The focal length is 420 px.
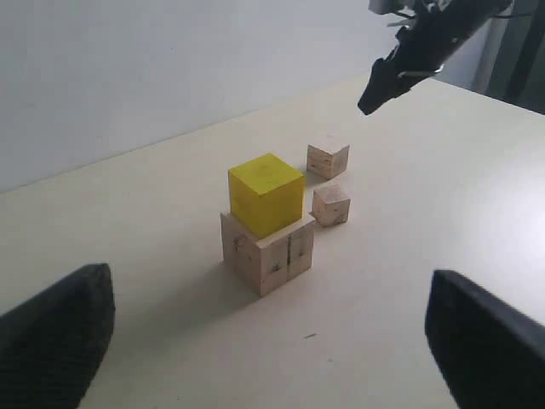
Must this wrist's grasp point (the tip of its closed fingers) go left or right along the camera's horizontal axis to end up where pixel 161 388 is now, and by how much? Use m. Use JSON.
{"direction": "left", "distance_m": 0.104}

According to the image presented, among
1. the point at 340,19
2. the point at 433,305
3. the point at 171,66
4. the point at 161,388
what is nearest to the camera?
the point at 433,305

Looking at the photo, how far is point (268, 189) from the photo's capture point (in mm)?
425

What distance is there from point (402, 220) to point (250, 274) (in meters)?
0.25

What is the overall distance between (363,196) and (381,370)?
286 millimetres

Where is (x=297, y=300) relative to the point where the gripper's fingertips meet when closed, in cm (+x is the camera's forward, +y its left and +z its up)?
(36.1, -2.9, -9.9)

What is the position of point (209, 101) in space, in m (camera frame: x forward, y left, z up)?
(0.812, 0.117, 0.162)

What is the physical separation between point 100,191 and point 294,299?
36.0 centimetres

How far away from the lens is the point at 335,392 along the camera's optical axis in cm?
39.4

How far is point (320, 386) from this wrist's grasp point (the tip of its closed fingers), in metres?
0.32

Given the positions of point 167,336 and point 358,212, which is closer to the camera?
point 167,336

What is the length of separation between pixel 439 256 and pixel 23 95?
2.017 feet

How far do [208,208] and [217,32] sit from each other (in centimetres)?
33.6

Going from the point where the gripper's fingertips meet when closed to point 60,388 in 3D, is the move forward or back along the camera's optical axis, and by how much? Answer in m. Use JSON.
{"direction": "back", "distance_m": 0.026}

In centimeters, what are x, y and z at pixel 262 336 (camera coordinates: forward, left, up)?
(44.3, 0.8, -15.8)

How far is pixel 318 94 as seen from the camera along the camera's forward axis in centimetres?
96.5

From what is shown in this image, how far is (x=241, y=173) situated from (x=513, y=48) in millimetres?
1383

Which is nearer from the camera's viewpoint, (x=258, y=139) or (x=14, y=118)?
(x=14, y=118)

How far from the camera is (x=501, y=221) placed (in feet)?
1.95

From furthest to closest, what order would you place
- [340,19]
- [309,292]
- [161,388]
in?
[340,19] > [309,292] > [161,388]

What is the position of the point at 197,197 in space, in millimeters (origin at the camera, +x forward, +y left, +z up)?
(643, 113, -18)

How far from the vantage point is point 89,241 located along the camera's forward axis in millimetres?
561

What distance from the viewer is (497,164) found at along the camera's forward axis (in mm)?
720

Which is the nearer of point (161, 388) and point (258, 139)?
point (161, 388)

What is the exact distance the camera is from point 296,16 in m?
0.85

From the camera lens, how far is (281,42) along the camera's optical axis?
85.6cm

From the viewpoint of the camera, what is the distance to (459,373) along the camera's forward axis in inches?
4.04
